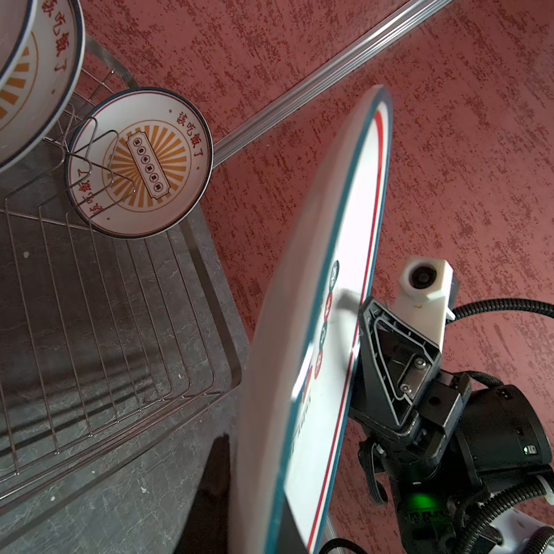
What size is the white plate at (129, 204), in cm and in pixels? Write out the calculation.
Actual span ≈ 17.8 cm
Opposite edges: (91, 225), (188, 101)
Apparent span = √((188 - 91)² + (225 - 101)²) = 157 px
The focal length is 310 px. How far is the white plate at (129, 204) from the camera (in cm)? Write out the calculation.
Depth = focal length · actual span / apparent span = 310 · 17.8 / 157 = 35.1 cm
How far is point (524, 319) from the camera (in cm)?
55.6
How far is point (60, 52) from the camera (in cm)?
20.4
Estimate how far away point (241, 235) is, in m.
0.790
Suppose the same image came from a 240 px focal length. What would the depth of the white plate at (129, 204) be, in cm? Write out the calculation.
Depth = focal length · actual span / apparent span = 240 · 17.8 / 157 = 27.2 cm
